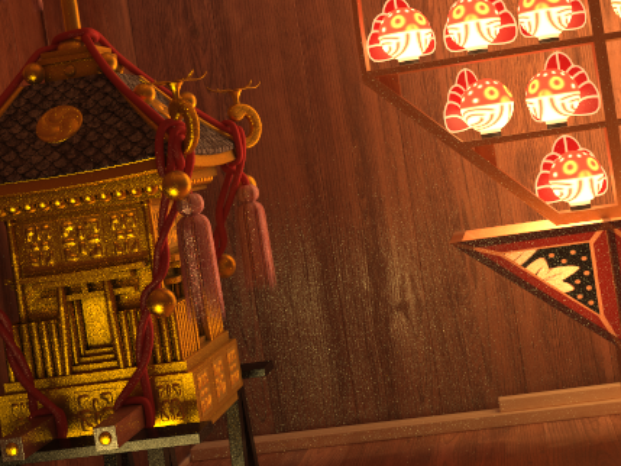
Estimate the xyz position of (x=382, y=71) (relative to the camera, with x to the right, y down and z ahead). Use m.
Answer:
(0.19, -0.42, 3.32)

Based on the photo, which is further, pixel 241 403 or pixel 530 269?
pixel 530 269

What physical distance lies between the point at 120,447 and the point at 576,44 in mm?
1664

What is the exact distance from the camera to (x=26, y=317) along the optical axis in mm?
2450

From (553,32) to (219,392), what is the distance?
1376 mm

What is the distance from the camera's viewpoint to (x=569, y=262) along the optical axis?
317 cm

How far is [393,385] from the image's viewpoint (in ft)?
13.2

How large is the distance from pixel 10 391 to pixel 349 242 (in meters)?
1.74

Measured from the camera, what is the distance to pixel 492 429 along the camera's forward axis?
3.85 metres

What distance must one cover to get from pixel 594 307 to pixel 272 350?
1235 millimetres

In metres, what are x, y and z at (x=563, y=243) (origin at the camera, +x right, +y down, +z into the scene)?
(0.63, 0.03, 3.16)

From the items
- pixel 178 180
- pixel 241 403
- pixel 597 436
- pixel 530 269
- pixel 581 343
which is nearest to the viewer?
pixel 178 180

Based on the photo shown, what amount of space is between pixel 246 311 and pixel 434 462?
84cm

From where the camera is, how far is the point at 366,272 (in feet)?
13.1

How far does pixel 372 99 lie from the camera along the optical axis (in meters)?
3.96

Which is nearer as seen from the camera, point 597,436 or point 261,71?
point 597,436

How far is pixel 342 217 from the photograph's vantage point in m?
4.00

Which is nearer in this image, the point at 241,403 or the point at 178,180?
the point at 178,180

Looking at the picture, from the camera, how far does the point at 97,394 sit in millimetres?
2388

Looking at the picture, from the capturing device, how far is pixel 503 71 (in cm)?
389

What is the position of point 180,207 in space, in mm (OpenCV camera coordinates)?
(-229, -45, 2252)

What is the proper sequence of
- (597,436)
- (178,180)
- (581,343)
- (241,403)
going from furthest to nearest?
1. (581,343)
2. (597,436)
3. (241,403)
4. (178,180)

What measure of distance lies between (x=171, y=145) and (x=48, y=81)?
15.4 inches
